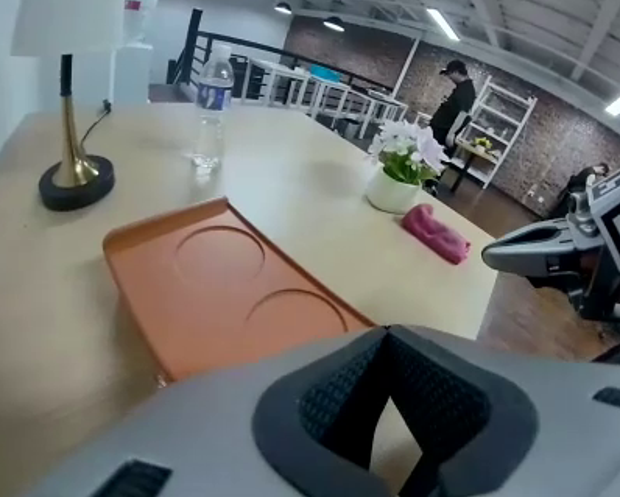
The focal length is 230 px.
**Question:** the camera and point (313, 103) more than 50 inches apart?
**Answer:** yes

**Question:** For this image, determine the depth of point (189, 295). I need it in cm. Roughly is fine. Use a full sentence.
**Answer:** From the lens, point (189, 295) is about 19 centimetres away.

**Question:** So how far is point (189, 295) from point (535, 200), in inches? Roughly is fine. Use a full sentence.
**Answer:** Between point (189, 295) and point (535, 200), the distance is 209 inches.

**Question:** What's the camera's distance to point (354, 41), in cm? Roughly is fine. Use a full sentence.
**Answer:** Point (354, 41) appears at a camera distance of 453 centimetres.

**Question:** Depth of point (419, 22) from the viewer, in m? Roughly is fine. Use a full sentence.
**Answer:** The distance from the camera to point (419, 22) is 3.34 metres.

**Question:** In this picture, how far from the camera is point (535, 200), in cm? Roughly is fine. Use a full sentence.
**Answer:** The camera is separated from point (535, 200) by 312 centimetres.

